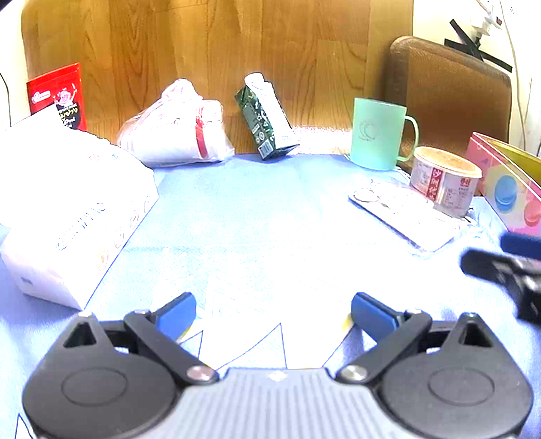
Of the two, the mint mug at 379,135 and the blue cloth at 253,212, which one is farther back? mint mug
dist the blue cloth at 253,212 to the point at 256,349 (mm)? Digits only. 136
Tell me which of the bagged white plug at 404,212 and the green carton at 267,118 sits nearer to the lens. bagged white plug
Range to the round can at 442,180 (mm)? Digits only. 223
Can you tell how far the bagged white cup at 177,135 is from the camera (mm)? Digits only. 320
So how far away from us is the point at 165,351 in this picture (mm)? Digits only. 65
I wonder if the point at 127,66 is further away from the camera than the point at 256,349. yes
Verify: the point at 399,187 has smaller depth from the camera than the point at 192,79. yes
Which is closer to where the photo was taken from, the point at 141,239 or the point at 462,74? point at 141,239
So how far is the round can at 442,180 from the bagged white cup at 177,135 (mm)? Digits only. 322
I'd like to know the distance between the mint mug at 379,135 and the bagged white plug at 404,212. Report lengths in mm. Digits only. 164
